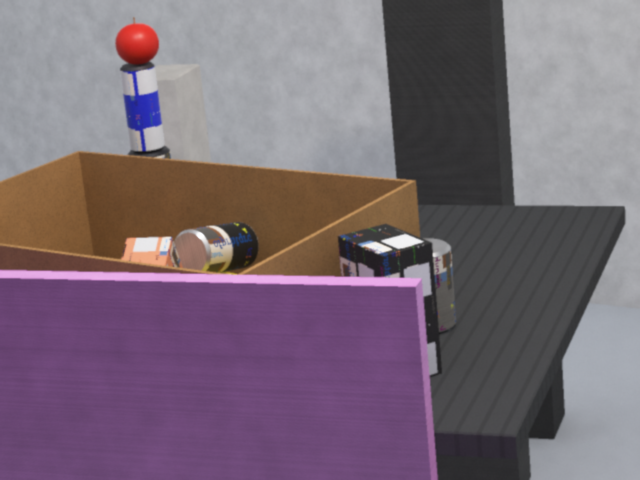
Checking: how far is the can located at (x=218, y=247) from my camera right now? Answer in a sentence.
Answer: The camera's distance to the can located at (x=218, y=247) comes out to 2.22 m.
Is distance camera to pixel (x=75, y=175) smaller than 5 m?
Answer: yes
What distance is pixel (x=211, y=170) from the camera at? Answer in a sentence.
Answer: Pixel (x=211, y=170) appears at a camera distance of 2.35 m.
